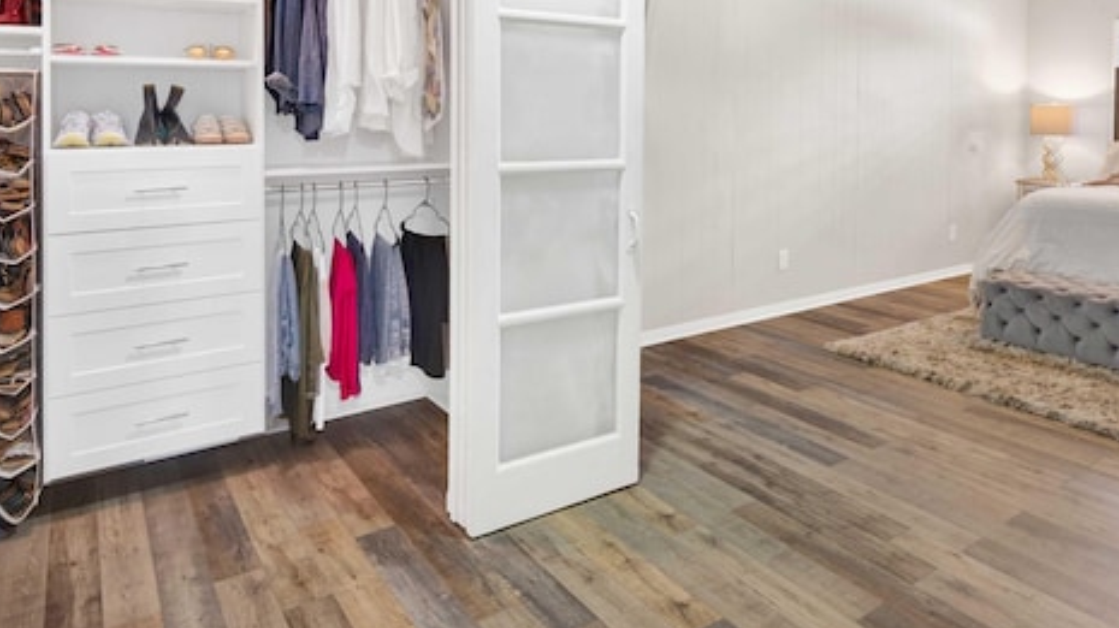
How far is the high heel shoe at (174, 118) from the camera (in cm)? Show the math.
Opposite edges: (172, 84), (180, 145)
Physical size parallel to the image plane ≈ 21.9 cm
Apparent size = sqrt((180 - 172)^2 + (145 - 84)^2) = 62 px
Focal length ≈ 870 px
Depth = focal length * physical size / apparent size = 870 * 21.9 / 62 = 307.3 cm
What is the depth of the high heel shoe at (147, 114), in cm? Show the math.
Opposite edges: (147, 83), (146, 145)
Physical size parallel to the image plane ≈ 22.1 cm
Apparent size = sqrt((147 - 146)^2 + (145 - 83)^2) = 62 px
Depth = focal length * physical size / apparent size = 870 * 22.1 / 62 = 310.1 cm
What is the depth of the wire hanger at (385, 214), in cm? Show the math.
Opposite edges: (382, 181), (392, 241)
Physical size parallel to the image plane ≈ 26.7 cm
Apparent size = sqrt((392 - 382)^2 + (241 - 181)^2) = 61 px
Depth = focal length * physical size / apparent size = 870 * 26.7 / 61 = 380.8 cm
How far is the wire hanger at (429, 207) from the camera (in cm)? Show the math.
Opposite edges: (428, 176), (428, 234)
Physical size parallel to the image plane ≈ 25.8 cm
Apparent size = 234 - 176 = 58 px
Depth = focal length * physical size / apparent size = 870 * 25.8 / 58 = 387.0 cm
